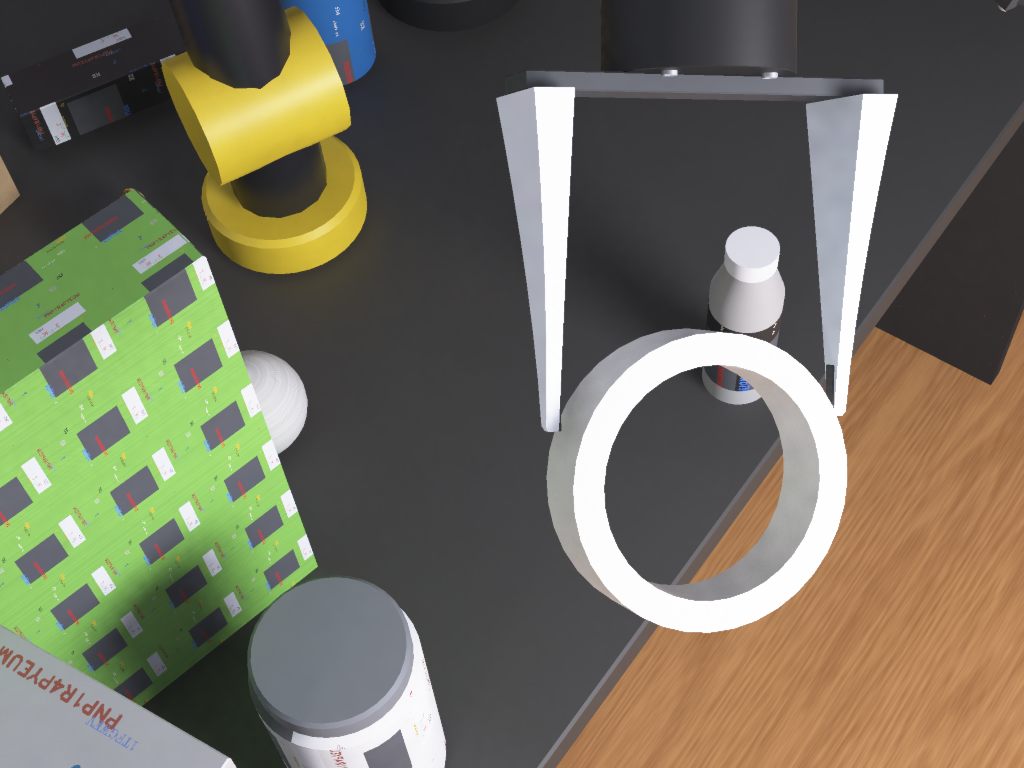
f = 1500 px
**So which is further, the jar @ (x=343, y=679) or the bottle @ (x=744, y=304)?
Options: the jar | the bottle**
the bottle

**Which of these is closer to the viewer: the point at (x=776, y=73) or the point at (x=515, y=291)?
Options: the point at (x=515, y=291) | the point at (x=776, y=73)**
the point at (x=776, y=73)

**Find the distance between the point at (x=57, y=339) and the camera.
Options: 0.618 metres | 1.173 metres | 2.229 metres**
0.618 metres

